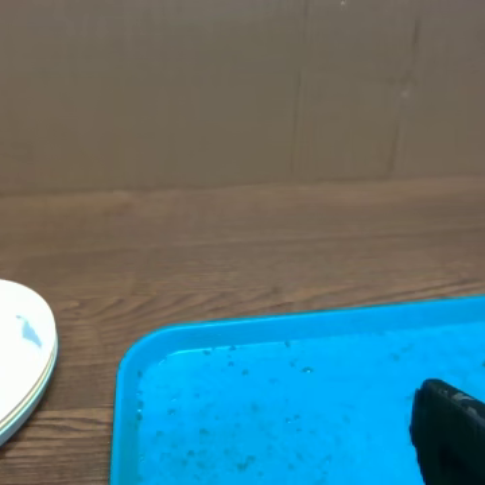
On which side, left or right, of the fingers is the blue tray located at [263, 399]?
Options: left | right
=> right
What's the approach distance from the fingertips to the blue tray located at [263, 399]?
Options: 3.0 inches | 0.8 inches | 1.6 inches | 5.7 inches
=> 5.7 inches
